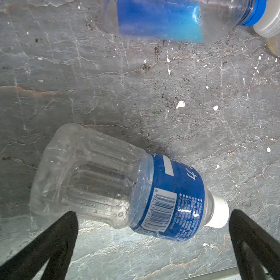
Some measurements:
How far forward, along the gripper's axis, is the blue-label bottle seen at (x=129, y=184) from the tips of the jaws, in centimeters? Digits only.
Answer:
1.9
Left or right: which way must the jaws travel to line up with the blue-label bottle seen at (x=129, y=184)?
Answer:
left
